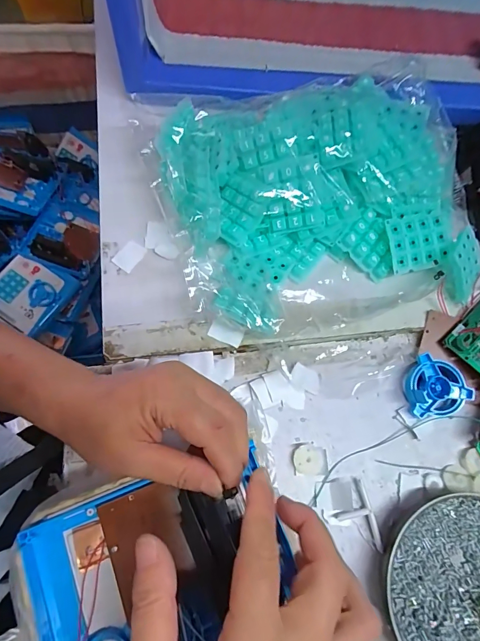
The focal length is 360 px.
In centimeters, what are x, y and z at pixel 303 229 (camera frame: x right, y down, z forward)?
(5.8, -8.2, 33.5)

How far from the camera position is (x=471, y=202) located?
38.8cm

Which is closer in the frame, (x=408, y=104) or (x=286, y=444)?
(x=286, y=444)

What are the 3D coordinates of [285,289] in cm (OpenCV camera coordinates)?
(4.2, -2.8, 33.2)

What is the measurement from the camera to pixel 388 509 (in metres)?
0.293

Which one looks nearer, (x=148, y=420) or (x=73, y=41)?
(x=148, y=420)

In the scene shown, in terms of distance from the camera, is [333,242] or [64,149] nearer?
[333,242]

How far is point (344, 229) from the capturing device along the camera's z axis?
34.0 centimetres

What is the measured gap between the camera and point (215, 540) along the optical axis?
22.5 centimetres

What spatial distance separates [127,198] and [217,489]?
0.961ft

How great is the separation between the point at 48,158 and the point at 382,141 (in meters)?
0.821

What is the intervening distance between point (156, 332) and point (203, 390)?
11.0 cm

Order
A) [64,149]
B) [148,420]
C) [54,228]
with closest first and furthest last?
[148,420], [54,228], [64,149]

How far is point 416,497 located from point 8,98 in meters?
1.162

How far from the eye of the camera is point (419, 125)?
0.353 metres

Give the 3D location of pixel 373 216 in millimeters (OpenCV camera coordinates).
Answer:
(125, -97, 346)

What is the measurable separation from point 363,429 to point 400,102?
0.309m

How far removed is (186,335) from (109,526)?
153 millimetres

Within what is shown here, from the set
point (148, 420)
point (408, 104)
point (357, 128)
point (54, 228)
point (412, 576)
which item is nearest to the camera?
point (148, 420)

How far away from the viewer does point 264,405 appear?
311 mm

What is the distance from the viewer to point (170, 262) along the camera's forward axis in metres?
0.336

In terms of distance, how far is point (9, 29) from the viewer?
2.573 feet

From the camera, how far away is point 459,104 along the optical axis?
40.7 cm
